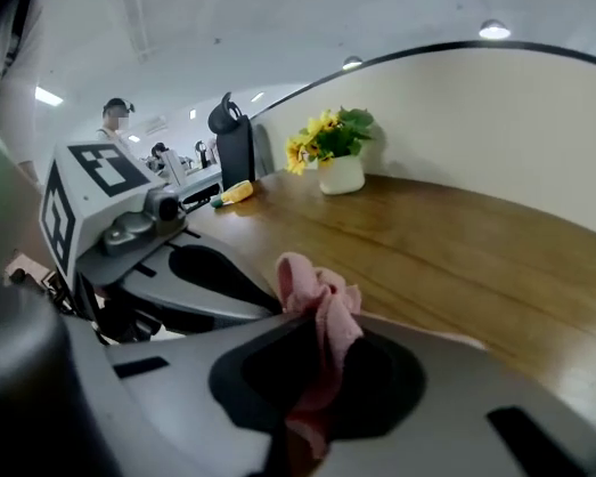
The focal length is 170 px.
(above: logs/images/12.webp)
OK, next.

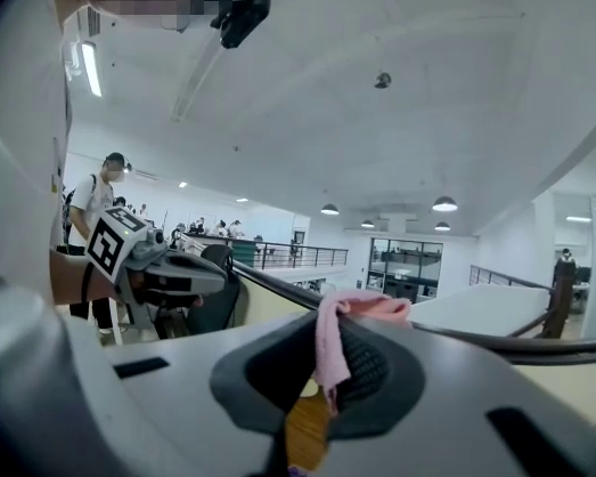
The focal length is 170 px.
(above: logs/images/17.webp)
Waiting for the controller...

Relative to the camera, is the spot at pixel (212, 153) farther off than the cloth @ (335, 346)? yes
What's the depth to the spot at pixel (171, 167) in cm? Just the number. 324.9
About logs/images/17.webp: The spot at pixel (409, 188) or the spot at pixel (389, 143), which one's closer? spot at pixel (389, 143)
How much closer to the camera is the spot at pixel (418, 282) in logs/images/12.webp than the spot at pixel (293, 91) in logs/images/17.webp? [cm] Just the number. 210.9
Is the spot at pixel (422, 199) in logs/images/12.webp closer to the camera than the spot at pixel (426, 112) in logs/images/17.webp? yes
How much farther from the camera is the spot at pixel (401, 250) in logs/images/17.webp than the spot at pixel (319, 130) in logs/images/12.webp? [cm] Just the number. 557.6
